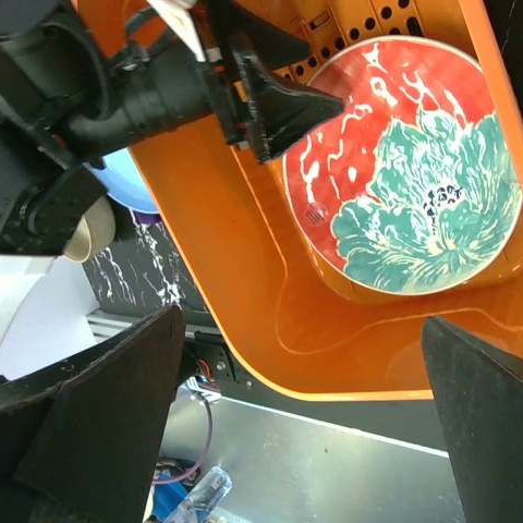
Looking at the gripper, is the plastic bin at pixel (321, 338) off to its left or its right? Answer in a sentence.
To bring the tool in line with the plastic bin, nudge it right.
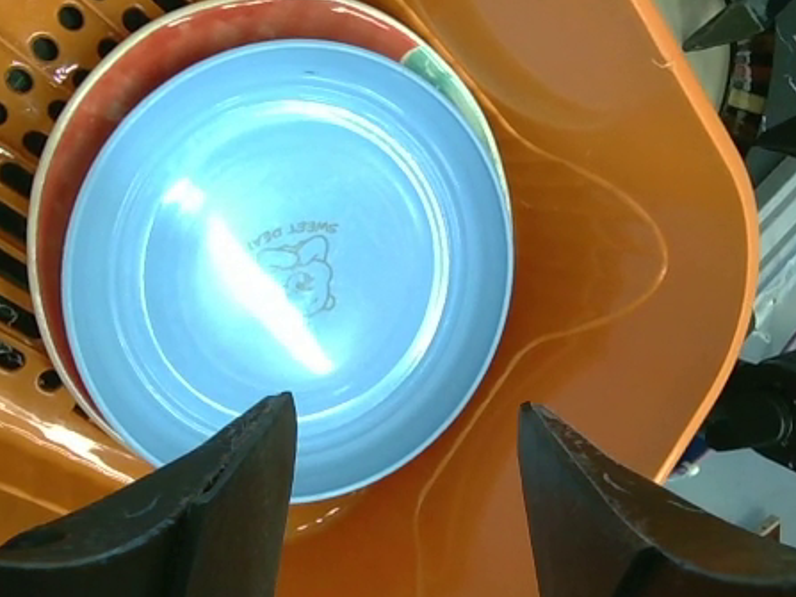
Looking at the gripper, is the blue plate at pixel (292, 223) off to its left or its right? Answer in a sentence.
To bring the tool in line with the blue plate, nudge it left.
